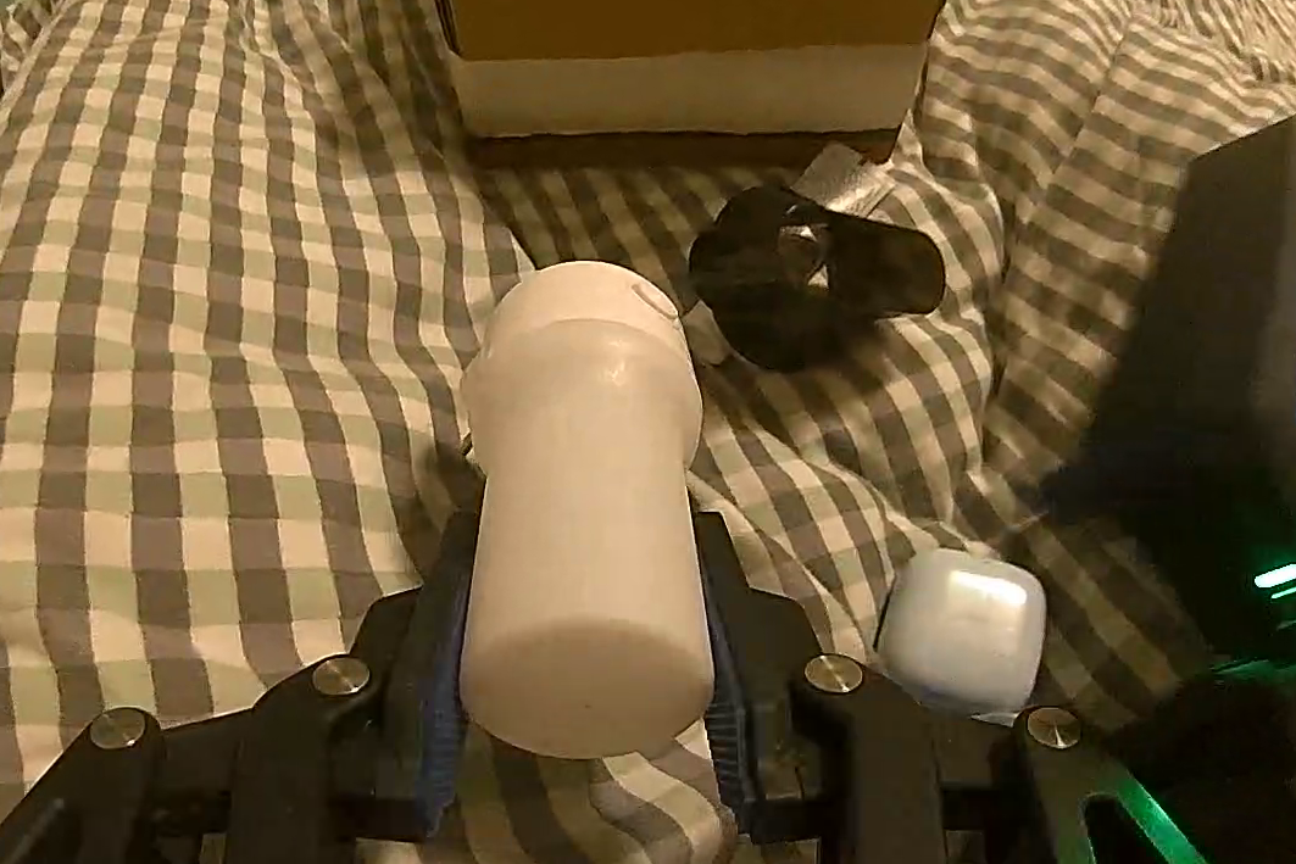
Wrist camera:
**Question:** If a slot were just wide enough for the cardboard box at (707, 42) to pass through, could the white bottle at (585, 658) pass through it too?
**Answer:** Yes

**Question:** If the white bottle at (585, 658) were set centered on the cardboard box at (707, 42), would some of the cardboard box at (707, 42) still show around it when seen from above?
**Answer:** Yes

